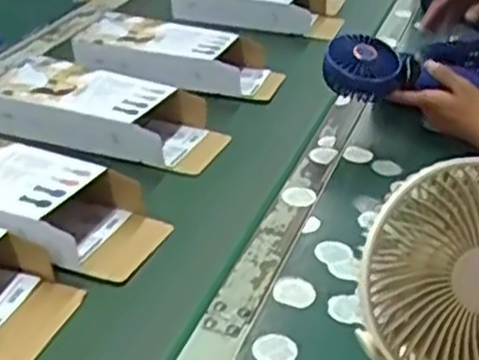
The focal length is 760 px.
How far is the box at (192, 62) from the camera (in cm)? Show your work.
Endpoints: (72, 38), (285, 75)
Physical size ≈ 27.0 cm
Size in the image = sqrt((285 - 72)^2 + (75 - 38)^2) = 216 px
Distance = focal length * physical size / size in the image = 760 * 27.0 / 216 = 95.0 cm
